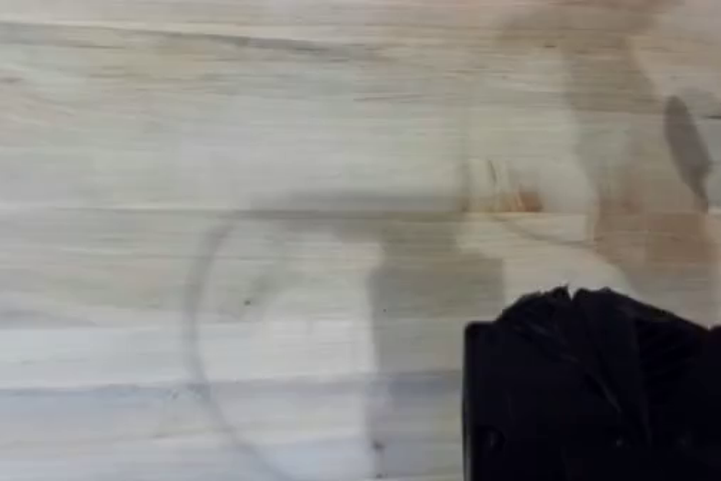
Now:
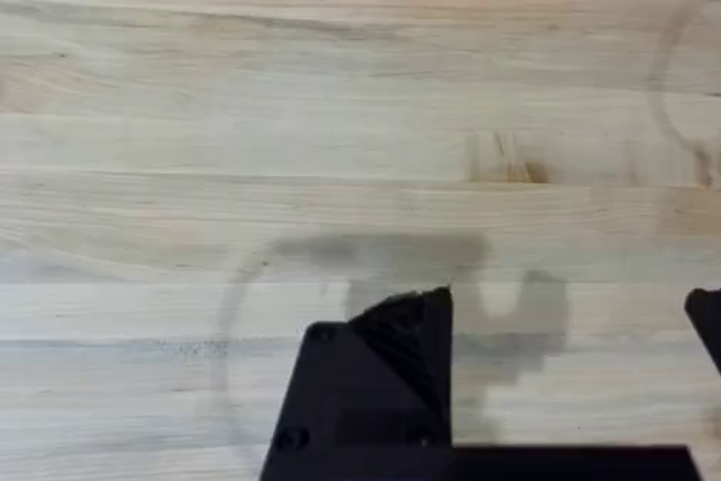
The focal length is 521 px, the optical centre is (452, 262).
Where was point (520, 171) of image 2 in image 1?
[513, 199]
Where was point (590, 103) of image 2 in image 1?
[585, 127]
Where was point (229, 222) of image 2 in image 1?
[206, 260]
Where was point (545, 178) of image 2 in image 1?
[539, 206]
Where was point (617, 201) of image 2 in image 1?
[612, 229]
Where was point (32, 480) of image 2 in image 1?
out of view
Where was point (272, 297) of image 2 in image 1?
[254, 337]
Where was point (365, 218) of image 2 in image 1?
[351, 252]
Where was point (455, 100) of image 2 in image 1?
[445, 126]
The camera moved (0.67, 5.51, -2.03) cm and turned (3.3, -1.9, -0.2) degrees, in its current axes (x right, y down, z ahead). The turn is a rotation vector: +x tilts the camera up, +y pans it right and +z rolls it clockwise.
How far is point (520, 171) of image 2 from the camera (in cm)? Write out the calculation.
In image 1: (513, 199)
Lens distortion: small
Without the rotation = (513, 199) rotated by (-3.3, 1.9, 0.2) degrees = (530, 229)
Parallax in y = 229 − 171 = 58 px
Pixels from centre = 229 − 262 = -33 px
Depth = (focal length × move down − pixels from centre × move ahead) / parallax = (521 × 5.51 − (-33) × (-2.03)) / 58 = (2870.71 − 66.99) / 58 = 2803.72 / 58 = 48.3 cm
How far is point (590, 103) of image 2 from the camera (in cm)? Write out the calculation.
In image 1: (585, 127)
Lens distortion: small
Without the rotation = (585, 127) rotated by (-3.3, 1.9, 0.2) degrees = (602, 158)
Parallax in y = 158 − 103 = 55 px
Pixels from centre = 158 − 262 = -104 px
Depth = (focal length × move down − pixels from centre × move ahead) / parallax = (521 × 5.51 − (-104) × (-2.03)) / 55 = (2870.71 − 211.12) / 55 = 2659.59 / 55 = 48.4 cm
